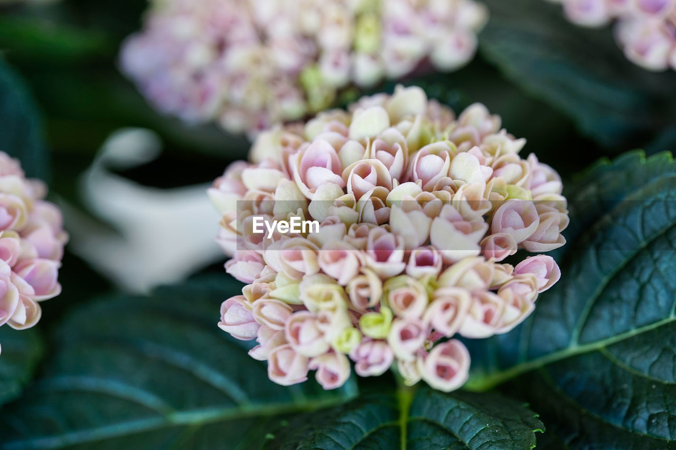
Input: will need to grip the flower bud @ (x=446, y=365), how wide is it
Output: Around 1.8 cm
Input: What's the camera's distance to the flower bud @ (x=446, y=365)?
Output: Around 31.7 cm
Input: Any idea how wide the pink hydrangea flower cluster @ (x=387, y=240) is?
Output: Around 12.4 cm
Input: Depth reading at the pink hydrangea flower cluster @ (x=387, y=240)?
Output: Around 32.1 cm
